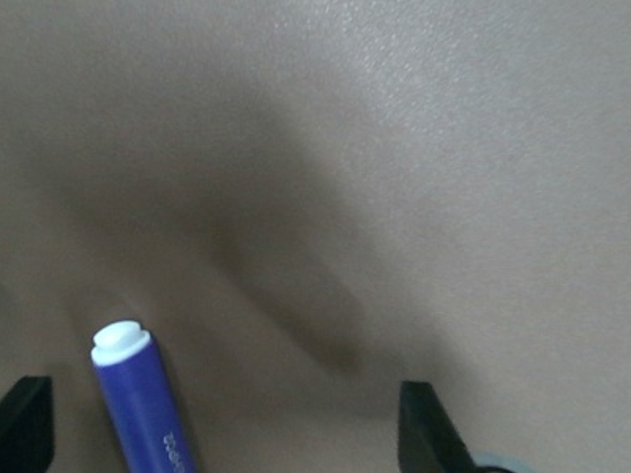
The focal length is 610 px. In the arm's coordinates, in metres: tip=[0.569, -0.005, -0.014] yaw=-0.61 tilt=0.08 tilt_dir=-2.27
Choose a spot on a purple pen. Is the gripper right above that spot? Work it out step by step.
Purple pen: at (125, 352)
Spot straight below the gripper: (226, 397)
Error right in the image ≈ -0.024 m
Error up in the image ≈ 0.019 m
Image right, in the arm's axes = (cos(yaw), sin(yaw)) = (cos(-0.61), sin(-0.61)) = (0.820, -0.573)
Image up, in the arm's axes = (-sin(yaw), cos(yaw)) = (0.573, 0.820)
Move = error right × image right + error up × image up = -0.024 × (0.820, -0.573) + 0.019 × (0.573, 0.820) = (-0.009, 0.029) m
Target = tip + move = (0.569, -0.005) + (-0.009, 0.029) = (0.560, 0.024) m
Length of the move = √((-0.009)² + 0.029²) = 0.030 m
Lined up (within 0.02 m)? 0.030 ≥ 0.02, so no
